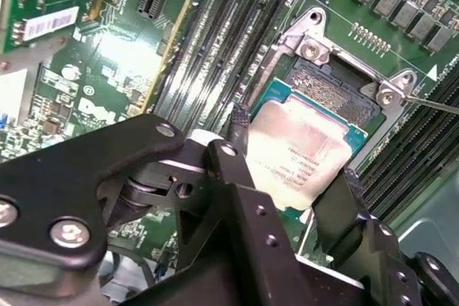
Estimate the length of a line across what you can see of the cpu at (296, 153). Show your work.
Physical span: about 4.2 cm
Endpoints: (249, 125), (334, 177)
Apparent span = sqrt((334 - 249)^2 + (177 - 125)^2) = 100 px
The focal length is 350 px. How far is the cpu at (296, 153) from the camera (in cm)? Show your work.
Distance = focal length * physical span / apparent span = 350 * 4.2 / 100 = 14.7 cm
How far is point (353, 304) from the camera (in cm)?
8.4
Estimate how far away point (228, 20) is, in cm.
16.0
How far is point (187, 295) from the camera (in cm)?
6.4
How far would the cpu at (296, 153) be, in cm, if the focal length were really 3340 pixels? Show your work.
Distance = focal length * physical span / apparent span = 3340 * 4.2 / 100 = 140.3 cm
